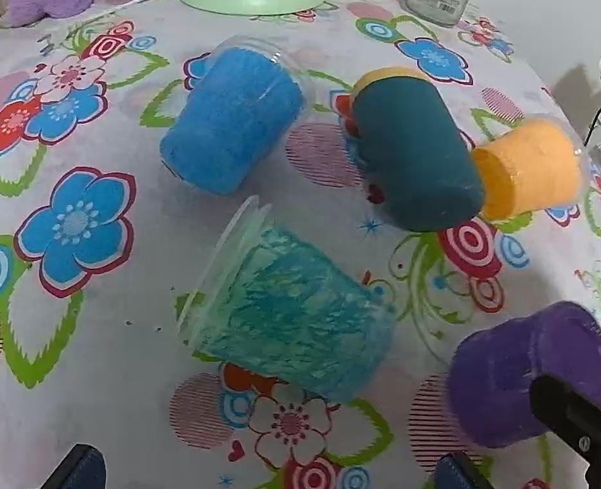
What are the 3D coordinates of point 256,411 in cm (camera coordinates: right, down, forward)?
(-2.1, 8.2, 18.2)

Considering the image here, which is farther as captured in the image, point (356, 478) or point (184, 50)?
point (184, 50)

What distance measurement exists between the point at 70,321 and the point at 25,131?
0.608 feet

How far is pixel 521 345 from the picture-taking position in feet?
0.49

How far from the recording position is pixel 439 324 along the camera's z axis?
22.1cm

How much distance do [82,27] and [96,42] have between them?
5.4 cm

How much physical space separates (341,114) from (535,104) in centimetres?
26.2

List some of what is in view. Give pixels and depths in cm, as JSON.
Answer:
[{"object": "blue cup", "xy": [229, 123], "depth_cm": 21.1}, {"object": "teal-green cup", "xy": [288, 316], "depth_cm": 14.7}, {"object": "orange cup", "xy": [527, 168], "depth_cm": 23.2}, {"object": "dark teal cup", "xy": [417, 156], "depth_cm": 22.0}]

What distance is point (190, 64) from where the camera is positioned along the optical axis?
31.7 cm

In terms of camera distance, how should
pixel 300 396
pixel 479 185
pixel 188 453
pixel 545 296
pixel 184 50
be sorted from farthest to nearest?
pixel 184 50, pixel 545 296, pixel 479 185, pixel 300 396, pixel 188 453

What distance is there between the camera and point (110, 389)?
17.6 centimetres

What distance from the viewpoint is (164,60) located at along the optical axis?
31.8cm

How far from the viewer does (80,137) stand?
261mm

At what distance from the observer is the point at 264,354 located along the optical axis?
15.2 centimetres

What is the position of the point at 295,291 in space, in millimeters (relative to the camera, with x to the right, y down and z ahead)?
(-2, 18, 150)

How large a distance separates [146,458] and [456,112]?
0.36 m

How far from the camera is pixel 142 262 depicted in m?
0.21

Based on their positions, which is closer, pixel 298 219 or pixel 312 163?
pixel 298 219
